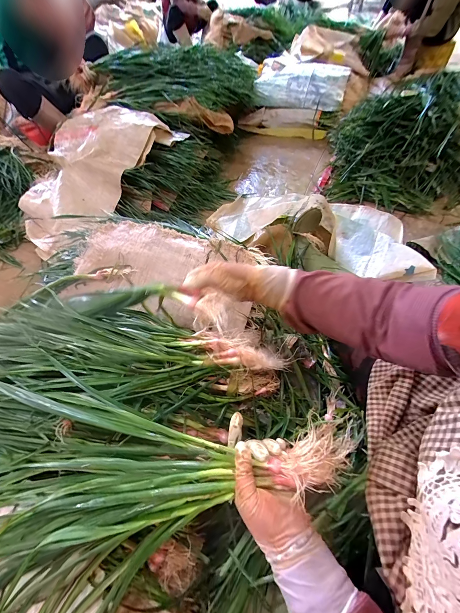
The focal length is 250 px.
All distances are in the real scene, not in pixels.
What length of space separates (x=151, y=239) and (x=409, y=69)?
2.65 metres

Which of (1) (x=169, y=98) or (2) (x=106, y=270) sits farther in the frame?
(1) (x=169, y=98)

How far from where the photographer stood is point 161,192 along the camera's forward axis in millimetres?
1035

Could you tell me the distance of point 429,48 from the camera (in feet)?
5.62

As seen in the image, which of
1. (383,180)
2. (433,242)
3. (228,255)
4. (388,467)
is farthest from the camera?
(383,180)

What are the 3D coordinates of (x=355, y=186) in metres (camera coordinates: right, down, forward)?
(0.556, -0.532, 1.122)

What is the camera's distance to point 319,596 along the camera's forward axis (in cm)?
22.8

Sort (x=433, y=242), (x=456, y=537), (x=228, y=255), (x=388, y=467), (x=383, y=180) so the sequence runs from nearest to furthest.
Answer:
(x=456, y=537), (x=388, y=467), (x=228, y=255), (x=433, y=242), (x=383, y=180)

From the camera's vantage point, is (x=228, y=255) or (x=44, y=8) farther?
(x=44, y=8)

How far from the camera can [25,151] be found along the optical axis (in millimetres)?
1311

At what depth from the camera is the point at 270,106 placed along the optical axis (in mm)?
1430

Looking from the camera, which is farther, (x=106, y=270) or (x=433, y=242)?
(x=433, y=242)

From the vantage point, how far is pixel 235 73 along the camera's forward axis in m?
1.25

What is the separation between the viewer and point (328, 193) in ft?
3.79

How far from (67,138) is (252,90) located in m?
0.95

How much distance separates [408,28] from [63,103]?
7.588 ft

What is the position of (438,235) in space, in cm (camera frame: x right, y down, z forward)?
(80.8, -27.5, 98.2)

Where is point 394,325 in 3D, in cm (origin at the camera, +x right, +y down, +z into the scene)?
(19.7, 2.3, 30.3)

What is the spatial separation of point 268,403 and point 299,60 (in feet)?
5.87

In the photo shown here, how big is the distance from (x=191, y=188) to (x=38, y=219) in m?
0.64

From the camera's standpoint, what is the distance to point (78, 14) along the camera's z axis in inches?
43.02

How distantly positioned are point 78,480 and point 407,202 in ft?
4.36

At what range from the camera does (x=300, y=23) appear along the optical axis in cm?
189.7
